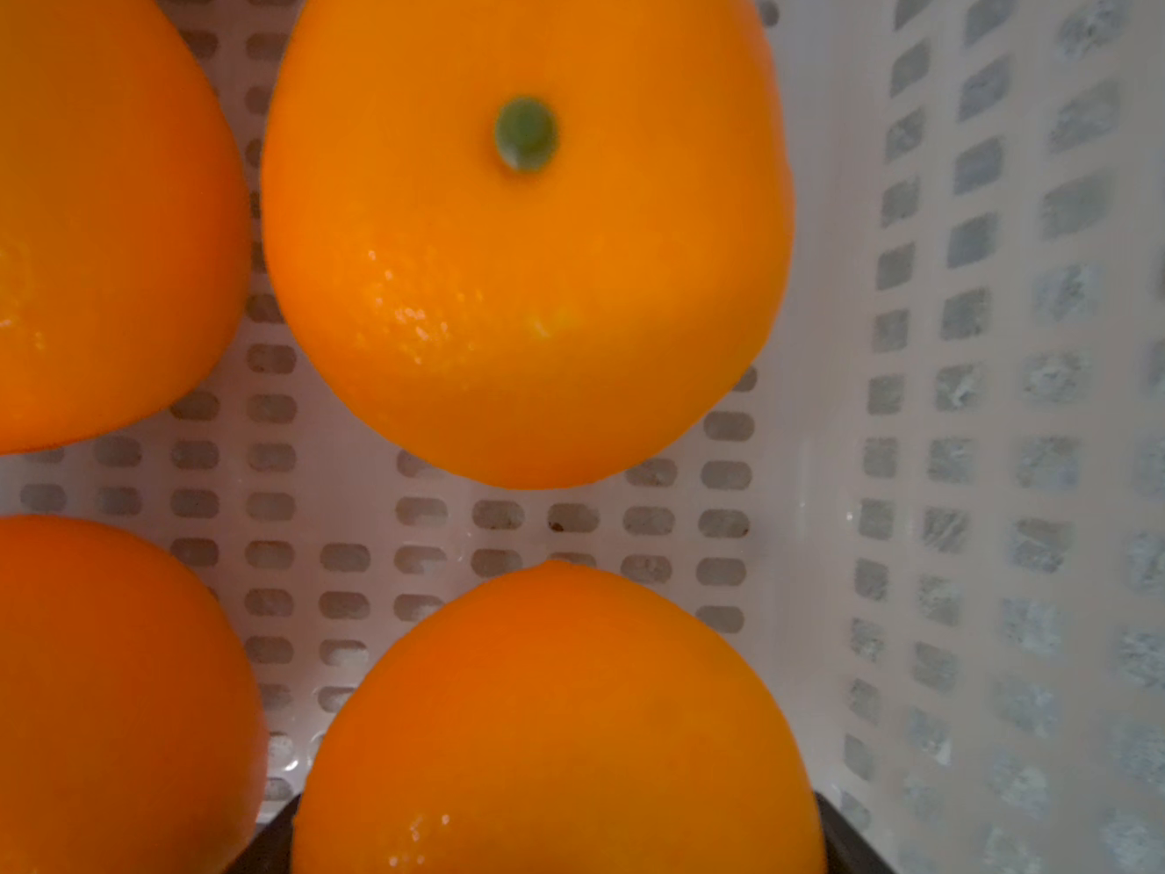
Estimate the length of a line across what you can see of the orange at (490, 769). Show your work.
True size ~ 6.4 cm
Edges: (311, 769), (803, 769)
Apparent size = 803 - 311 = 492 px
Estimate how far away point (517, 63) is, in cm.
6.2
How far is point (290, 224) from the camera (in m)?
0.072
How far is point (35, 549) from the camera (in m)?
0.086
